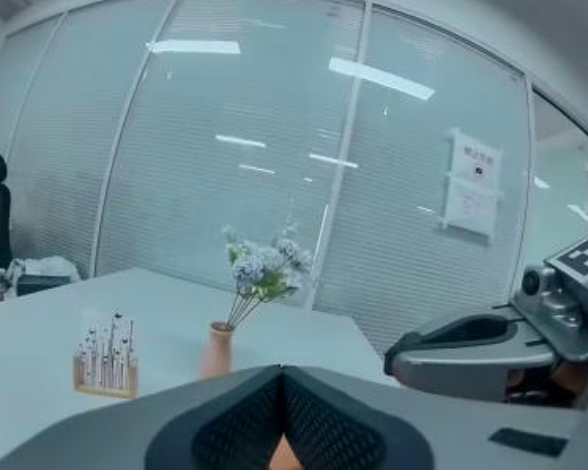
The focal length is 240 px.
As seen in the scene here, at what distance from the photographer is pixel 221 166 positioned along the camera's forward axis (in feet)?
3.401

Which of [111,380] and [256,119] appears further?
[256,119]

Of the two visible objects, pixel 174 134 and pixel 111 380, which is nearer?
pixel 111 380

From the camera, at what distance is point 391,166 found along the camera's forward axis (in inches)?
41.31

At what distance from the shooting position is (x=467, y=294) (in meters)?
1.059

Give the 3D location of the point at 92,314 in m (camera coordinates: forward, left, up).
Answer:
(0.293, 0.317, -0.124)

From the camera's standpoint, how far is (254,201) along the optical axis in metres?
1.040

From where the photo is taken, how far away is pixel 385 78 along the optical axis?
41.08 inches

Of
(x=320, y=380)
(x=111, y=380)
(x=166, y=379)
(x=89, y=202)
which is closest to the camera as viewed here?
(x=320, y=380)

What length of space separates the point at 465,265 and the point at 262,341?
41.85 inches

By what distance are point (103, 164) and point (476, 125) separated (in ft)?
6.586

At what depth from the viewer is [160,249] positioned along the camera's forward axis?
3.388 ft

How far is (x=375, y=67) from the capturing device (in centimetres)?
104.2

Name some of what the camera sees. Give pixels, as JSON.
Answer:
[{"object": "box", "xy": [289, 459]}]

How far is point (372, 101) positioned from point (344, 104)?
0.145m

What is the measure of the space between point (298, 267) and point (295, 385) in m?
0.314

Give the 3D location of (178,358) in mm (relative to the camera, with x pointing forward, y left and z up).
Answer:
(447, 248, -268)

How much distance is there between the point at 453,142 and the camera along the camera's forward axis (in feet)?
3.451
